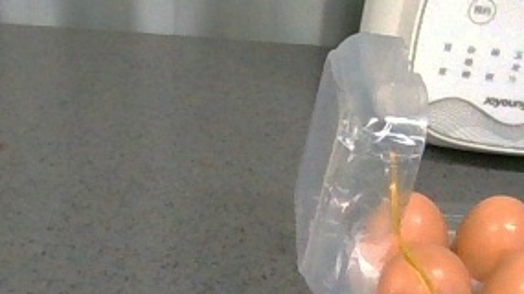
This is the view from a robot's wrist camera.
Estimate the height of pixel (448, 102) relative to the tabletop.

Its height is 52 mm.

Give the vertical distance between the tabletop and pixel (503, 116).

Its height is 47 mm.

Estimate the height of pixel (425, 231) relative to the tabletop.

It's 59 mm up.

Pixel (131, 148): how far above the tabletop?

It's 0 mm up.

